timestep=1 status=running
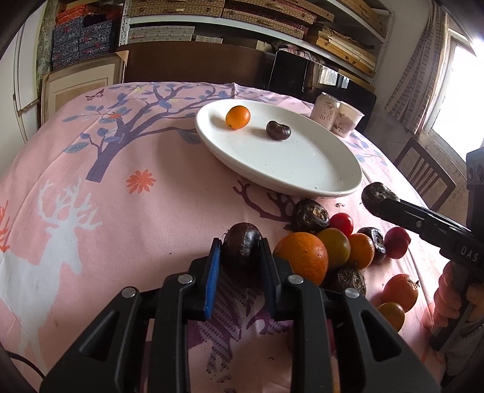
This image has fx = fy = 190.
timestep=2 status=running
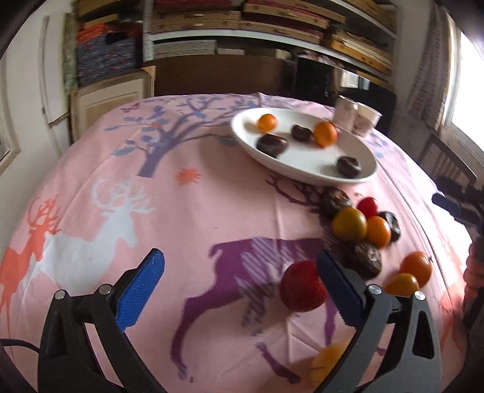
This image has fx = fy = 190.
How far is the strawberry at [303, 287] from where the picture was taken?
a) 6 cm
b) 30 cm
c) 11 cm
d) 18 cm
c
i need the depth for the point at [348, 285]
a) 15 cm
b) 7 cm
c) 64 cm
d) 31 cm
b
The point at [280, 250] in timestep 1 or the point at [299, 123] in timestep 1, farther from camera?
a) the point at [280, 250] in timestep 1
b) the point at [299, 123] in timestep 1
b
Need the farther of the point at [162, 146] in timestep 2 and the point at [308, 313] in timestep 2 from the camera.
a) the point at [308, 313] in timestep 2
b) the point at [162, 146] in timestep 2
b
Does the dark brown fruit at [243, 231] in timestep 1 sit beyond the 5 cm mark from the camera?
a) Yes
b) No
a
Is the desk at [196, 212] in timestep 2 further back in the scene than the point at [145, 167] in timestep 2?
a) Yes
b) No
b
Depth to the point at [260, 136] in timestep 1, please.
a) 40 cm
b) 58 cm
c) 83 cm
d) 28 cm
d
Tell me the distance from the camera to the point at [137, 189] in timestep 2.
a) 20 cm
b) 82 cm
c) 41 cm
a
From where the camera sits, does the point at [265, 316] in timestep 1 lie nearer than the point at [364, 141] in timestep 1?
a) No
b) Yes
b
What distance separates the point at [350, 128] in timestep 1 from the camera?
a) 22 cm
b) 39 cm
b
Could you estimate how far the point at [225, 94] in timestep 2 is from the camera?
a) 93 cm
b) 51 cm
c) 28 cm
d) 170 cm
b
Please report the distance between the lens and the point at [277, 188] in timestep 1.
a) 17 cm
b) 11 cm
a
